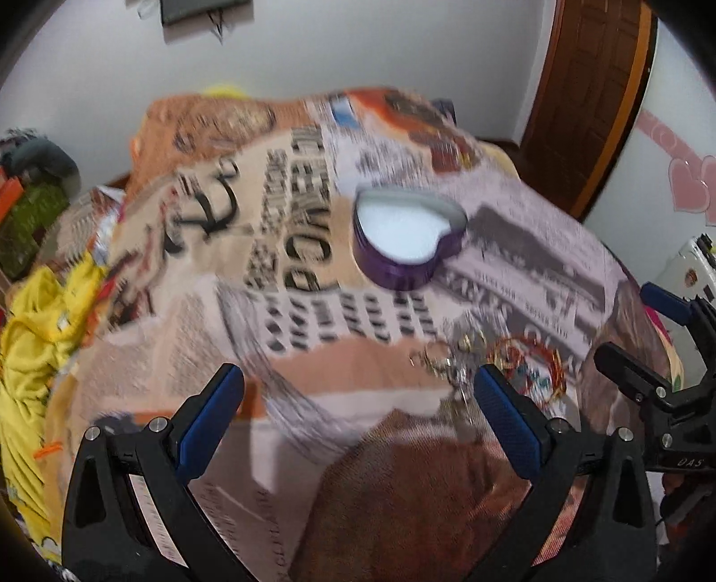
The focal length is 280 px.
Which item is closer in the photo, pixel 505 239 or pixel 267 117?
pixel 505 239

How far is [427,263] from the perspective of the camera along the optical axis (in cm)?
19.0

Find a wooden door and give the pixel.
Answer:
(586, 90)

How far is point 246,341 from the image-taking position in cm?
14.3

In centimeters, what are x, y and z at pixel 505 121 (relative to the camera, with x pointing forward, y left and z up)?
(155.9, -109.1, 124.9)

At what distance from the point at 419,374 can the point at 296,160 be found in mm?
265

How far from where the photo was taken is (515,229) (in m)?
0.25

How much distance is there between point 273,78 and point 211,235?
122.0 centimetres

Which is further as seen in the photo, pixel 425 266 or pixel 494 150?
pixel 494 150

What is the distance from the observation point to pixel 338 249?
0.23m

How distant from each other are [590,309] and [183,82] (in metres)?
1.49

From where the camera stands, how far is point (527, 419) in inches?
2.65

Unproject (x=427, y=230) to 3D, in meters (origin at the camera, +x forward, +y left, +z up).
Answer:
(0.218, -0.057, 0.048)

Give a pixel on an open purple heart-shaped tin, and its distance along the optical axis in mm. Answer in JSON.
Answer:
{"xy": [405, 239], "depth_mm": 209}

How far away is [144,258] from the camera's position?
0.20m

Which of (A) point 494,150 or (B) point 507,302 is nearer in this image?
(B) point 507,302

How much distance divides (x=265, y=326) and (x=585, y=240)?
0.37m

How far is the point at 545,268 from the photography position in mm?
214

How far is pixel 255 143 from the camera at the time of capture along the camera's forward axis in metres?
0.29
